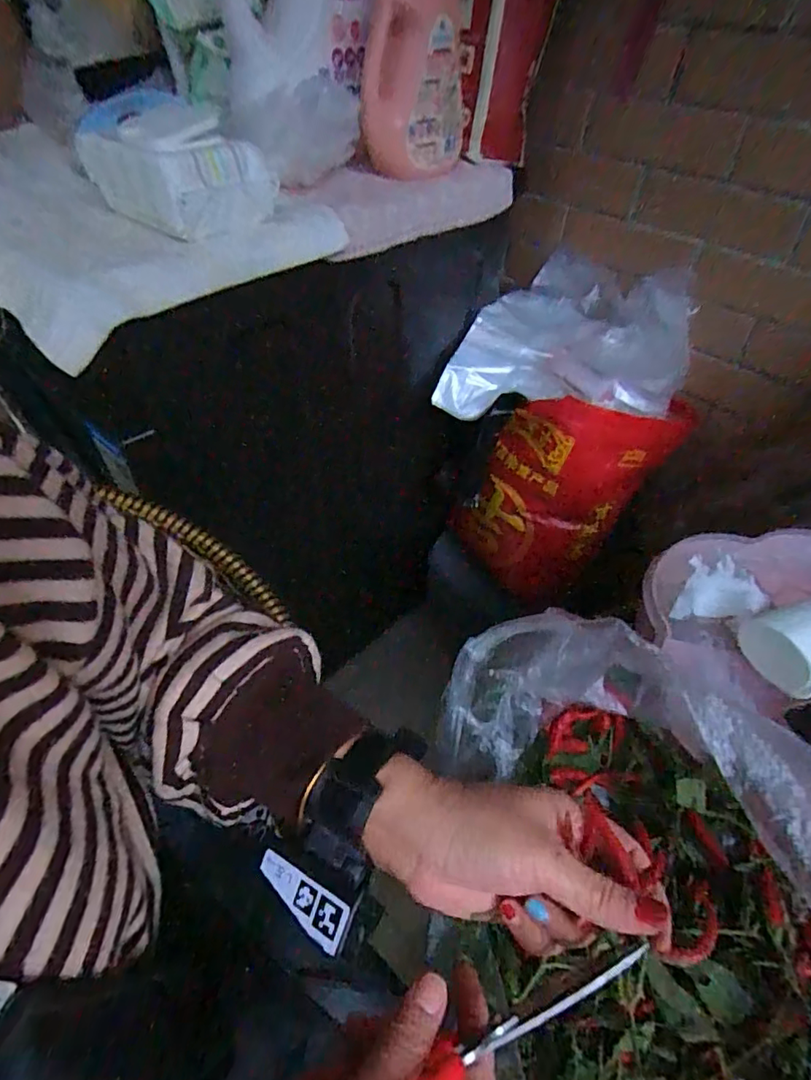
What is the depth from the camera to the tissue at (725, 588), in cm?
42.6
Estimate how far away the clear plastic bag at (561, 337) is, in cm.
77.2
